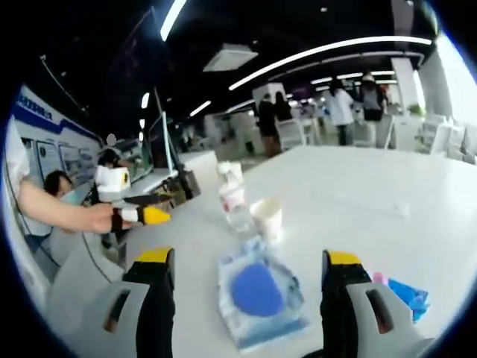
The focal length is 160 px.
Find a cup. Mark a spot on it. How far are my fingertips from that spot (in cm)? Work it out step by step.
Where the fingertips would meet: at (259, 246), depth ~ 12.8 cm
Cup: at (265, 212), depth ~ 32.7 cm
Forward = object depth - fingertip depth = 32.7 - 12.8 = 19.9 cm
Right of the fingertips ~ 3.0 cm
Down from the fingertips ~ 0.9 cm
Straight-line distance = sqrt(forward**2 + right**2 + down**2) = sqrt(19.9**2 + 3.0**2 + 0.9**2) = 20.1 cm
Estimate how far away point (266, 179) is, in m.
0.673
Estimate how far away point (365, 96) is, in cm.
156.7
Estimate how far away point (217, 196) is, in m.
0.636
